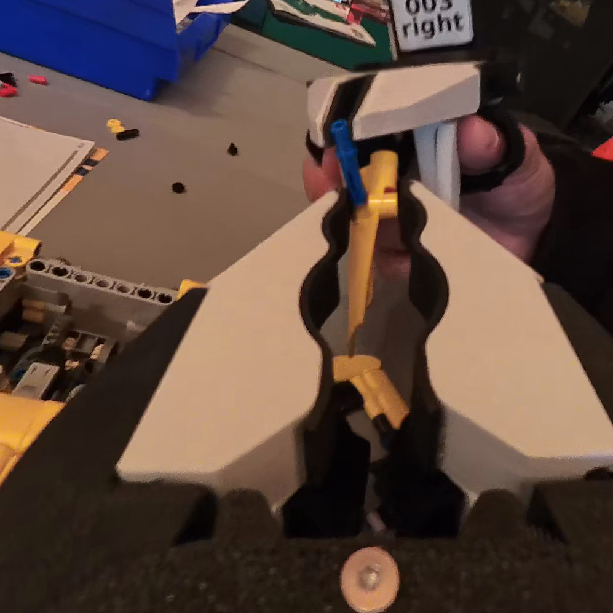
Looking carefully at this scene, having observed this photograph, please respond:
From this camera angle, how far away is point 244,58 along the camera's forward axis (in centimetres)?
54.7

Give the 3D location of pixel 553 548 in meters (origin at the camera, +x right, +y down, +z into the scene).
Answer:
(0.027, 0.025, 0.053)

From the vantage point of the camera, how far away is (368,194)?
133 millimetres

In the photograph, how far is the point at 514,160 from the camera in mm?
179

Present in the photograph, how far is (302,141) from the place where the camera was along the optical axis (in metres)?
0.451

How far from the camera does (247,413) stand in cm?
7.6

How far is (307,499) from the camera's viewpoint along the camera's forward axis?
0.707 feet

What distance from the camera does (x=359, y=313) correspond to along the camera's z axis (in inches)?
5.78

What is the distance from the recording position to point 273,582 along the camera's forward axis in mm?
55

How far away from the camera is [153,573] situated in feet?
0.189
